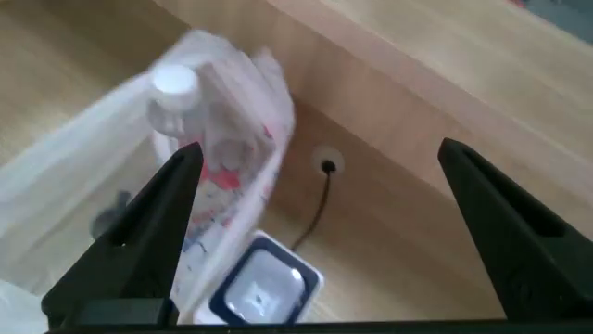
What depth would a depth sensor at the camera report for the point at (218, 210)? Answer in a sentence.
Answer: It's about 36.9 cm away.
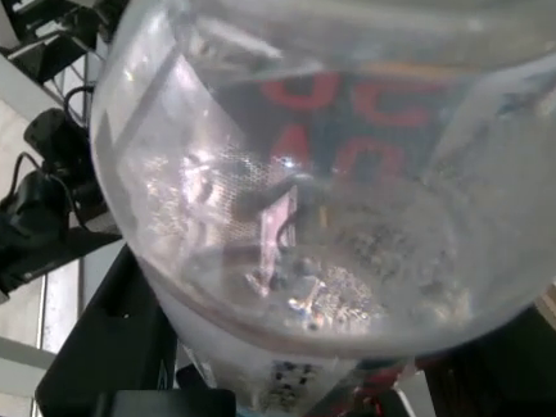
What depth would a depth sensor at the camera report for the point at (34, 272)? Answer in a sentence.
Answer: It's about 55.1 cm away.
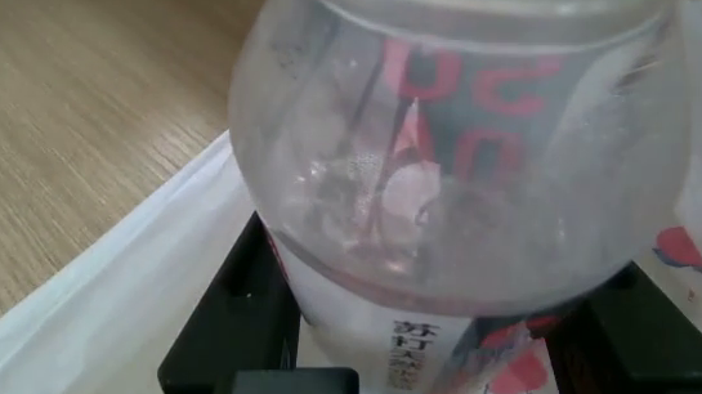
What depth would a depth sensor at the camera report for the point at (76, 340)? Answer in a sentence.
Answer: It's about 18.9 cm away.
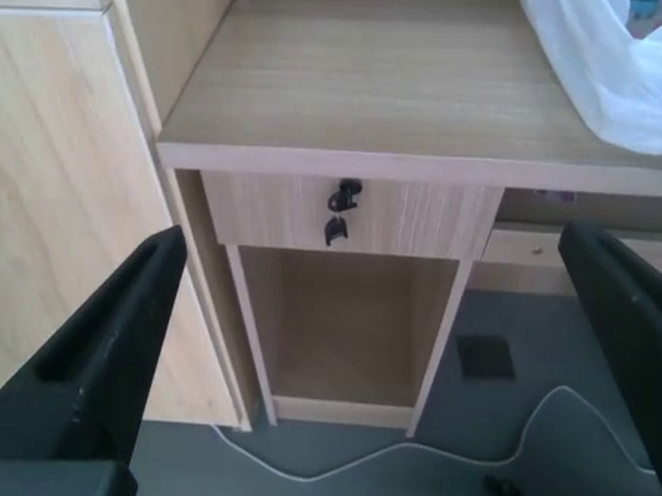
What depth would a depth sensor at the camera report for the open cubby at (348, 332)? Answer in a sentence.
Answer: It's about 87.8 cm away.
